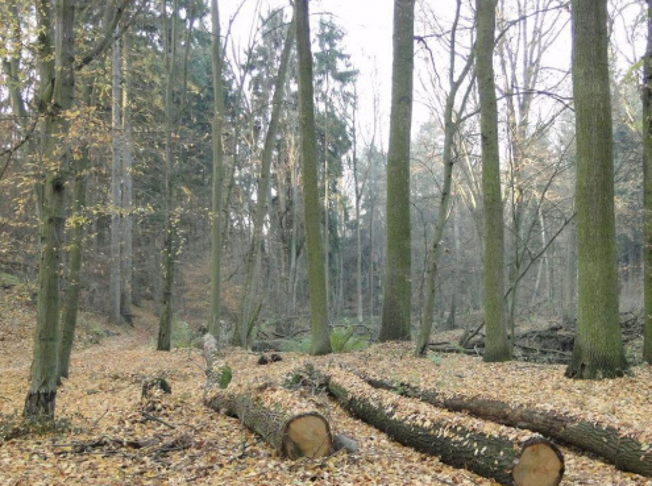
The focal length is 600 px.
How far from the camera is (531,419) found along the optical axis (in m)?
5.77

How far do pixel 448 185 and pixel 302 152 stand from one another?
3.58 meters

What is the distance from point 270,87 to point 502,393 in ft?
54.4

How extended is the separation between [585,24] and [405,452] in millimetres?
6475

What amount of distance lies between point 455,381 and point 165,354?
910 centimetres

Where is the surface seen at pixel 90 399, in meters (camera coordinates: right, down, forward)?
(-3.39, 2.26, 8.86)

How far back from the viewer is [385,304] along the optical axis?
1381 cm

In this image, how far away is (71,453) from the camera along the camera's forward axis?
18.8 ft

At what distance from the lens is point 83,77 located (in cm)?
978

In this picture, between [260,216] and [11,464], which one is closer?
[11,464]

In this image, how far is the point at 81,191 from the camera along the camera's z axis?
10094mm

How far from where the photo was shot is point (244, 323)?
1698 cm

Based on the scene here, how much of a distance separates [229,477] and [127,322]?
20989 mm

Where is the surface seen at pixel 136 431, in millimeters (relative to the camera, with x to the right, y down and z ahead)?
(-2004, 1994, 6496)

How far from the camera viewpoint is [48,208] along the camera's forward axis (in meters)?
6.45

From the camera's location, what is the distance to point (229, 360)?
41.8 ft

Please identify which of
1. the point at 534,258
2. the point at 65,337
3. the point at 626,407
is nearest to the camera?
the point at 626,407

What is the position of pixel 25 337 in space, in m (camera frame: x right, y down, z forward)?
(-8.41, 2.66, 17.31)

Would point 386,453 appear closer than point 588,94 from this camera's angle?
Yes

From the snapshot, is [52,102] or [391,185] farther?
[391,185]

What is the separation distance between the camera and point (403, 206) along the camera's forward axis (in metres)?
13.6

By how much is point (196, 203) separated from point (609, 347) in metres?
23.5

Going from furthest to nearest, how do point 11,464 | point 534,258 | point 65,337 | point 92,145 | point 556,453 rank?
point 534,258 > point 65,337 > point 92,145 > point 11,464 > point 556,453
